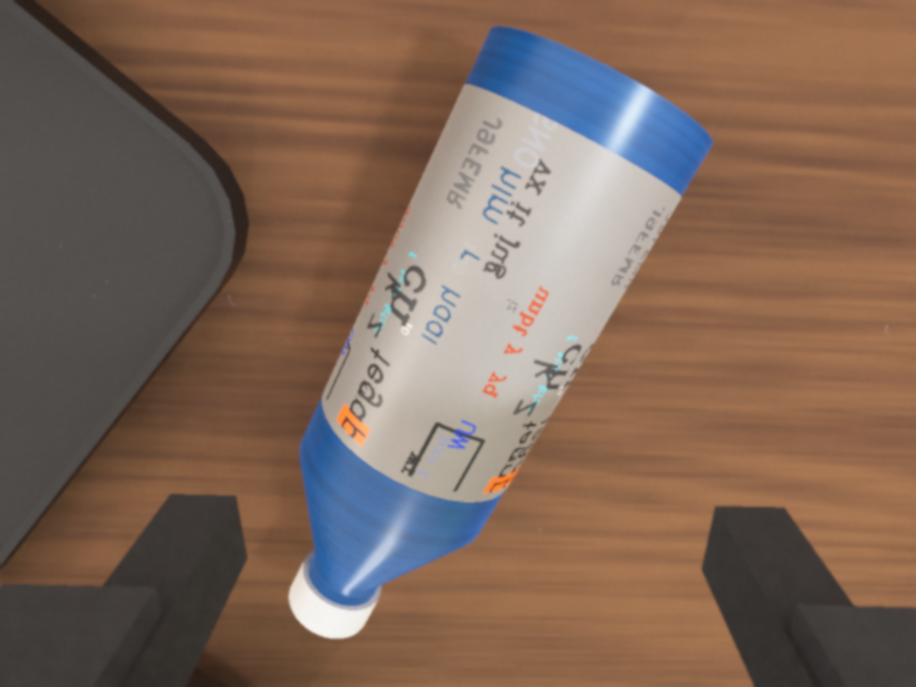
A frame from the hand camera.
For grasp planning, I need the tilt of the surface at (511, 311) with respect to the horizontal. 0°.
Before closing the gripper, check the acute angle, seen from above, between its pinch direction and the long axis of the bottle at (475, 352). 64°.
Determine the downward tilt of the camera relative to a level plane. 69°.
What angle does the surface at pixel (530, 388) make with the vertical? 63°.
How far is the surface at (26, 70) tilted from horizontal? 0°.
